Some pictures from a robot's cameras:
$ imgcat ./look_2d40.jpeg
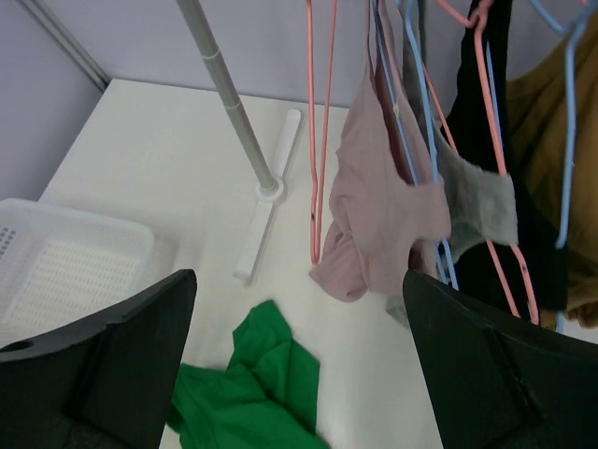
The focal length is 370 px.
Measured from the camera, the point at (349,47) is 24.2in away.
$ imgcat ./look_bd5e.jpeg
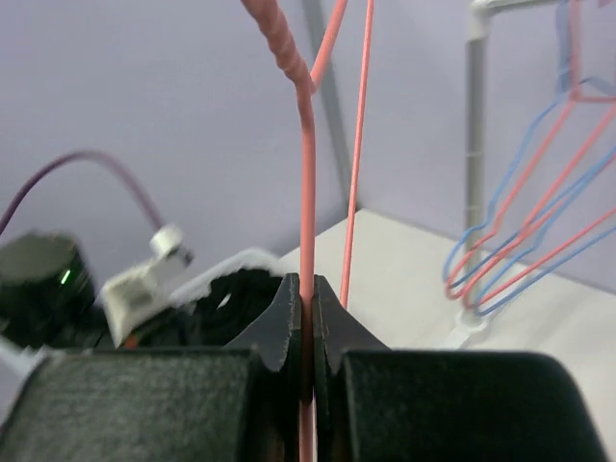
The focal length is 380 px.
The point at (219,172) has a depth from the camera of 34.8in.
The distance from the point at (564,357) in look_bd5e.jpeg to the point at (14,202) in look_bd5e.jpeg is 37.1in.
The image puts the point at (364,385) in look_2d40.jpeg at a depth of 21.5in.
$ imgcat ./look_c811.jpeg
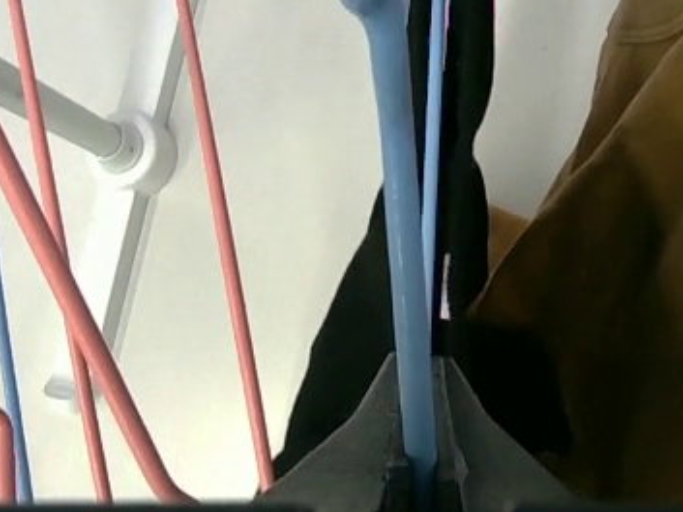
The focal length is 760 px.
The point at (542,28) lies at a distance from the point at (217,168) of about 9.8in.
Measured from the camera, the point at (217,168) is 21.9in away.
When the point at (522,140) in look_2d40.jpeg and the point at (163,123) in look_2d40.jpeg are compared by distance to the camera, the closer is the point at (522,140) in look_2d40.jpeg.
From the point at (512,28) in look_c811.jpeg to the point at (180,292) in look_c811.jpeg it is 11.7in.
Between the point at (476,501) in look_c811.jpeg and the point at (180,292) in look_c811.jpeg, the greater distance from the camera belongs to the point at (180,292) in look_c811.jpeg.
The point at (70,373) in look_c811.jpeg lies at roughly 21.4in from the camera.
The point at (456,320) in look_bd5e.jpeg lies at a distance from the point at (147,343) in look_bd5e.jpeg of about 20.8in.
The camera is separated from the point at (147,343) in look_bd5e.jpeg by 11.5in.
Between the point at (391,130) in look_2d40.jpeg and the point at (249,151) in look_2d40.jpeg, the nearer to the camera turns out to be the point at (391,130) in look_2d40.jpeg.
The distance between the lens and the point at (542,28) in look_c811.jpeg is 20.1in.
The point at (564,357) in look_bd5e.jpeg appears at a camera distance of 22.3in.
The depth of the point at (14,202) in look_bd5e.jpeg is 25.8in.
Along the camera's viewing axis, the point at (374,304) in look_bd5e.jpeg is 30.5in out.
